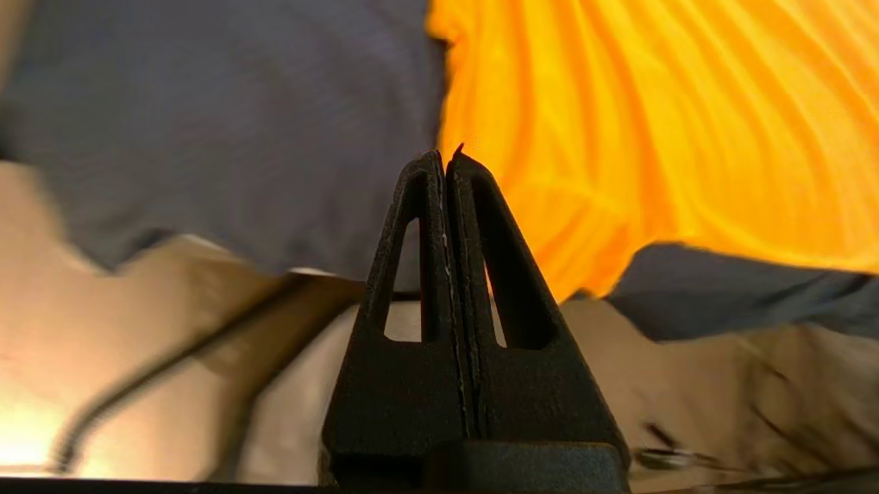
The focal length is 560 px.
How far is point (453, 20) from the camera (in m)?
0.369
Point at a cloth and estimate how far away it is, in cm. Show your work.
Pixel: (218, 98)
Edges: (13, 63), (443, 78)
Apparent span = √((443 − 13)² + (78 − 63)²) = 430 px
True span ≈ 26.4 cm
Depth = focal length × true span ÷ apparent span = 560 × 26.4 ÷ 430 = 34.4 cm
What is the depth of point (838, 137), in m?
0.507
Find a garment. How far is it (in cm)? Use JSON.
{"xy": [690, 22], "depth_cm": 46.8}
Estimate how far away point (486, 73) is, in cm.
38.6
